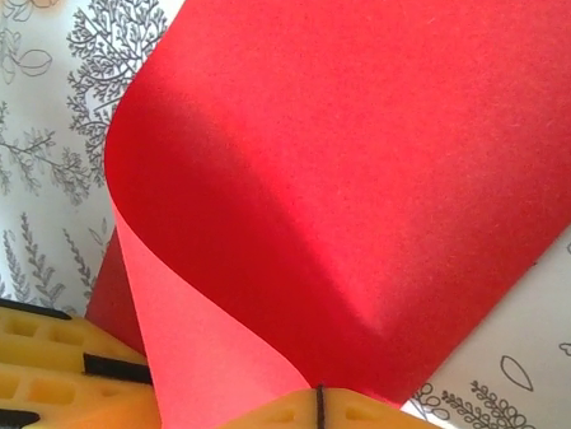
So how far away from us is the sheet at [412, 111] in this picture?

About 9cm.

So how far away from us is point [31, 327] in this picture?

About 15cm.

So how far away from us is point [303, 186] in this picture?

About 10cm.

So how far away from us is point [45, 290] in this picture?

About 19cm.

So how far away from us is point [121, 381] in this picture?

About 14cm.

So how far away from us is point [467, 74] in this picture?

About 8cm.

